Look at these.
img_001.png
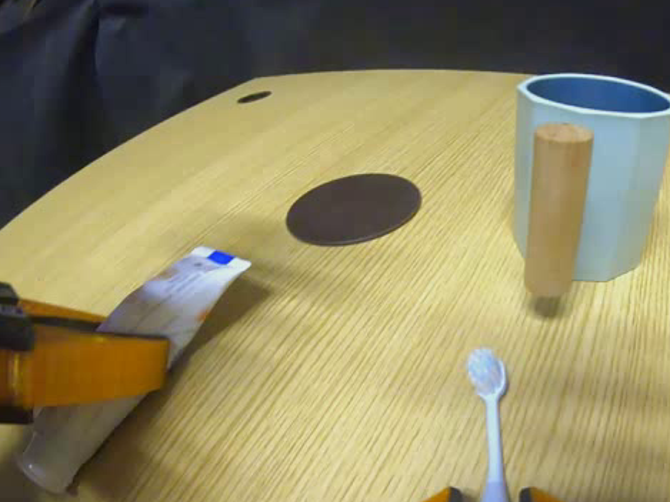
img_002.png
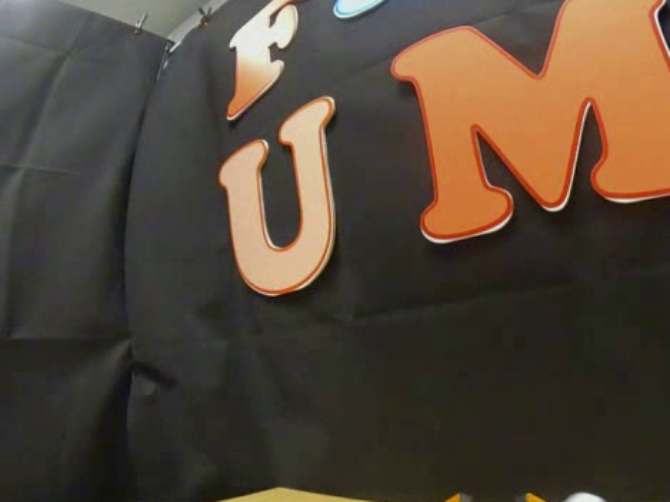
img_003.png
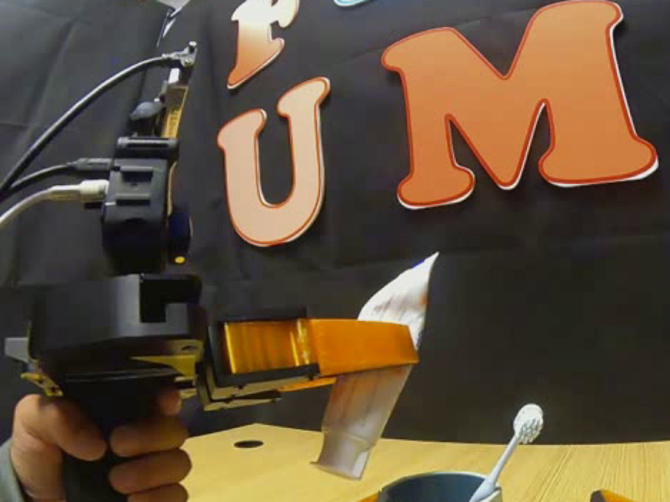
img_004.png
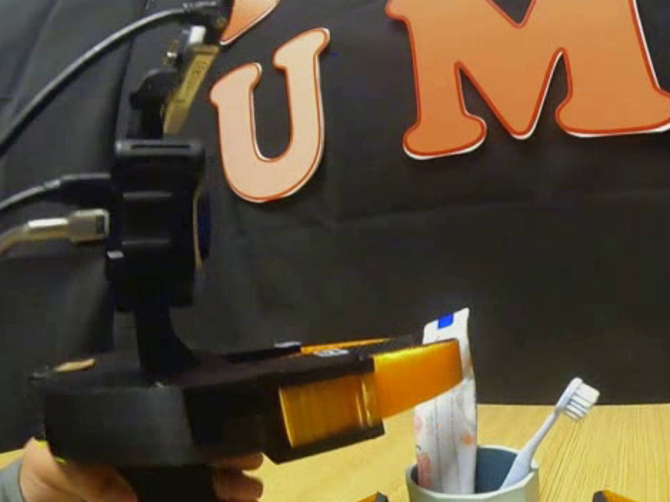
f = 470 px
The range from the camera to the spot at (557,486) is 311 mm.
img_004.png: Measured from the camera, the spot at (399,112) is 634 mm away.
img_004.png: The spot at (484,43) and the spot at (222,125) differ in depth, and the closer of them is the spot at (484,43).
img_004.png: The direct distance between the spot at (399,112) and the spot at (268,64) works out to 308 mm.
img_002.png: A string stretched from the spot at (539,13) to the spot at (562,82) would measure 126 mm.
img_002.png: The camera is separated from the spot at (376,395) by 617 mm.
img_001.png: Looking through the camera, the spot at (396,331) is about 212 mm away.
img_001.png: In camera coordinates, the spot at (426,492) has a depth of 140 mm.
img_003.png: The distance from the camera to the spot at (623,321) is 491 mm.
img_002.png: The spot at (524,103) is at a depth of 478 mm.
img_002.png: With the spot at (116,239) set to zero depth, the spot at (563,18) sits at -500 mm.
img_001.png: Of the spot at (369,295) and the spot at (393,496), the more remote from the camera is the spot at (369,295).
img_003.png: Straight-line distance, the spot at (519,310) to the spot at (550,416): 182 mm.
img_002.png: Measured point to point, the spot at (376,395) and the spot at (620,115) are 520 mm apart.
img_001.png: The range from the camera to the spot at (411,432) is 164 mm.
